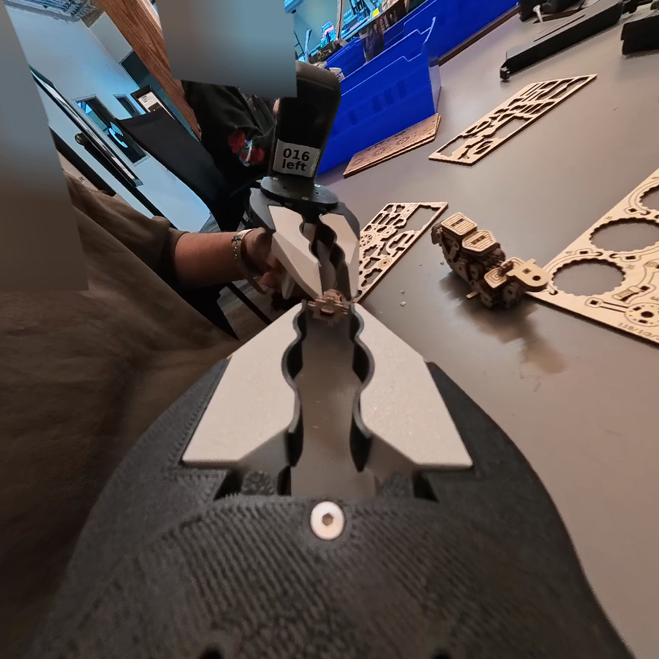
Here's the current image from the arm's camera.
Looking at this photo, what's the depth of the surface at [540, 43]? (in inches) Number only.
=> 16.0
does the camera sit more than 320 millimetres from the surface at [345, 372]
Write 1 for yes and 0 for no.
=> 0
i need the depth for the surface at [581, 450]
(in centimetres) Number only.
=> 12.8
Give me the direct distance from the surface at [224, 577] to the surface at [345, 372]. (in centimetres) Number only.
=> 18.7
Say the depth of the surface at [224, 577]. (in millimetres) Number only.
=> 43
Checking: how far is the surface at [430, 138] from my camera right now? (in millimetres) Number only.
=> 433
